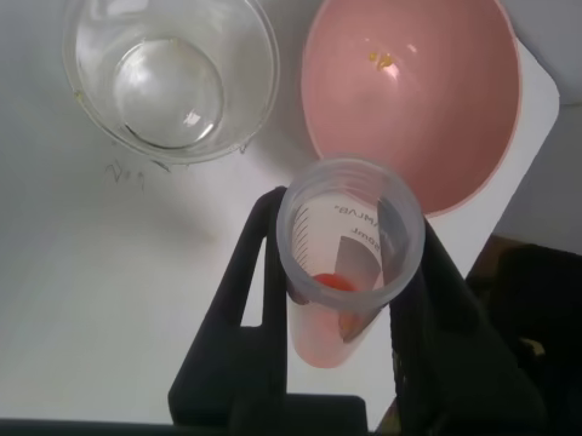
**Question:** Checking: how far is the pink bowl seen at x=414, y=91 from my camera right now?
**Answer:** about 283 millimeters

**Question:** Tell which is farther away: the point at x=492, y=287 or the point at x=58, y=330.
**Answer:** the point at x=492, y=287

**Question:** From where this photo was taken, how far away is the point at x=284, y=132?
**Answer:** about 274 millimeters

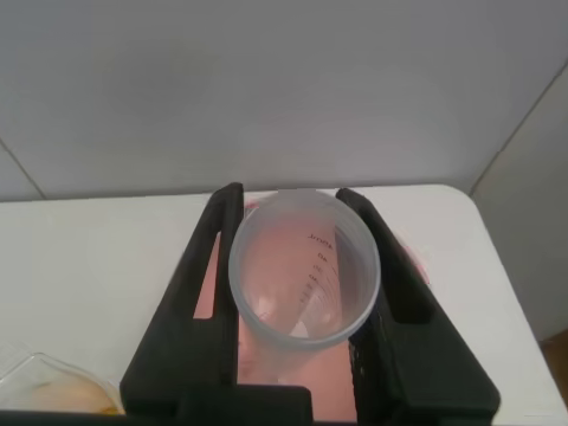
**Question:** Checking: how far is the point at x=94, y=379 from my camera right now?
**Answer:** about 248 millimeters

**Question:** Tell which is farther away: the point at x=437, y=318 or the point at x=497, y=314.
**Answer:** the point at x=497, y=314

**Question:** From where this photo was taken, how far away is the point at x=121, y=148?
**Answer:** about 289 millimeters

